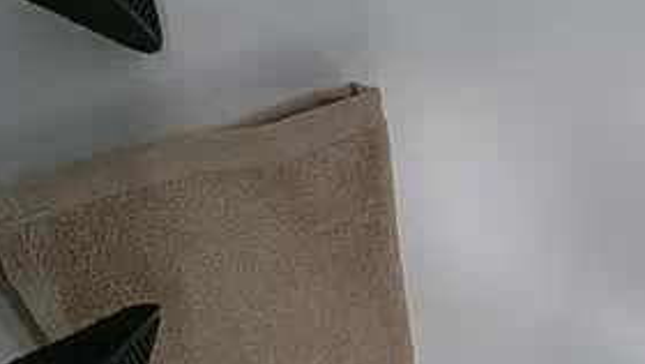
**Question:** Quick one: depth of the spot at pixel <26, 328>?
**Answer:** 19.9 centimeters

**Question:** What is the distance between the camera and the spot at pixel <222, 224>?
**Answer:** 21.8 centimeters

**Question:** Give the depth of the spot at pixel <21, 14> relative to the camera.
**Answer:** 16.4 centimeters

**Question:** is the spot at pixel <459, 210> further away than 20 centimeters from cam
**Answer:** yes

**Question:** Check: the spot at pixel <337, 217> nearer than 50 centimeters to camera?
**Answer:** yes

